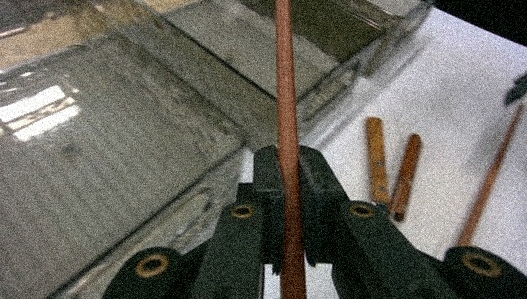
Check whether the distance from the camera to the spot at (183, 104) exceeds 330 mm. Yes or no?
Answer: no
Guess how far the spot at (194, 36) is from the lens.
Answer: ~333 mm
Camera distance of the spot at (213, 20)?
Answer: ~359 mm
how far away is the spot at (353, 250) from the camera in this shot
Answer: ~60 mm
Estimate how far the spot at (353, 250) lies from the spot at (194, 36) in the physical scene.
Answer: ~334 mm
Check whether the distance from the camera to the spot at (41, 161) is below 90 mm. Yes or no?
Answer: no
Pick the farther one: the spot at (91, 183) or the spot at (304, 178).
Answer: the spot at (91, 183)
